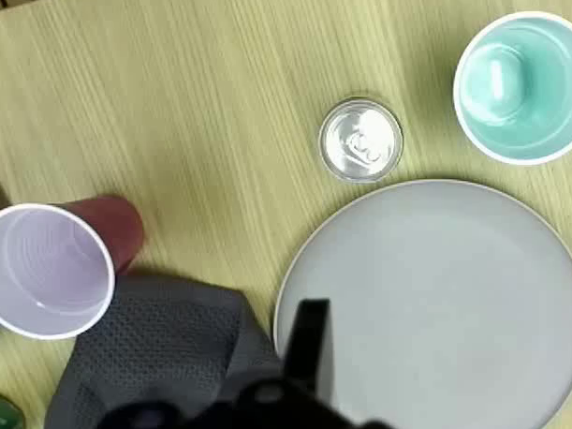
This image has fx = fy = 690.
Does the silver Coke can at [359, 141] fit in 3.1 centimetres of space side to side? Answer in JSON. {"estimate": false}
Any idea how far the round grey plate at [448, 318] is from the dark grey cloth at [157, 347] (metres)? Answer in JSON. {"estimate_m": 0.240}
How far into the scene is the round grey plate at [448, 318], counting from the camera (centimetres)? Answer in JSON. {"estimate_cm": 58.5}
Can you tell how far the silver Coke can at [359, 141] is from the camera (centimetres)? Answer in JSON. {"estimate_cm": 44.3}
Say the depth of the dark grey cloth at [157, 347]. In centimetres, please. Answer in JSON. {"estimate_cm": 55.0}
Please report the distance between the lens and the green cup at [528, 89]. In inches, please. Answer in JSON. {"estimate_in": 21.2}
